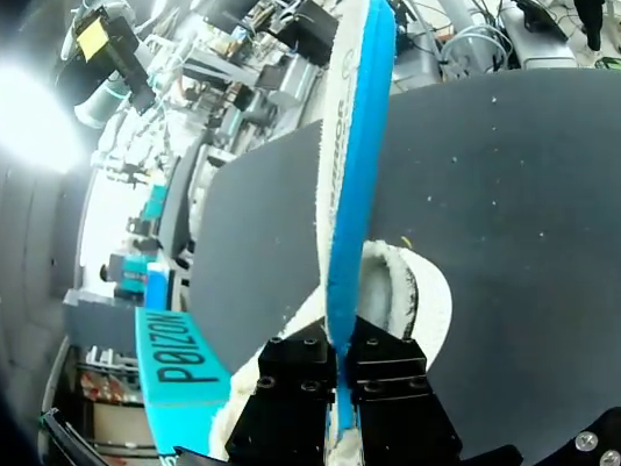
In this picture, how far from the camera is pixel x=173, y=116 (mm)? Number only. 2982
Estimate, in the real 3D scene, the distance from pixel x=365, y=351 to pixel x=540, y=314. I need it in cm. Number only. 11.4
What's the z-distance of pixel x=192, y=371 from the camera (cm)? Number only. 32.8
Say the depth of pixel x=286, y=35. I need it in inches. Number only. 60.0
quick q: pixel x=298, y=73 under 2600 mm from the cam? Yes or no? yes
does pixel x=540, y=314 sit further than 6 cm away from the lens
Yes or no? yes
